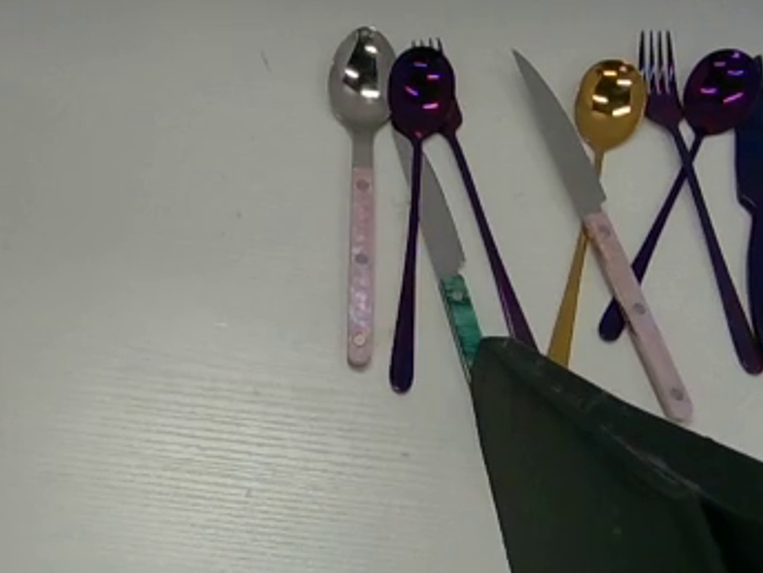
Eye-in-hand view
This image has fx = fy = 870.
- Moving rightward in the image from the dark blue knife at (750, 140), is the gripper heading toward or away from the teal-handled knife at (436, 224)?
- away from
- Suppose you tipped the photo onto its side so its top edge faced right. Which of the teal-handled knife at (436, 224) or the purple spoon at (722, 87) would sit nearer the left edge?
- the teal-handled knife
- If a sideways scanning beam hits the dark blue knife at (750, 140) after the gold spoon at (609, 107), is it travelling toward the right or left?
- right
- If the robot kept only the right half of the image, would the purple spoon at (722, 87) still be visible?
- yes
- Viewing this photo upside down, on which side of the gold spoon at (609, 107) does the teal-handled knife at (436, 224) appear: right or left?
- right
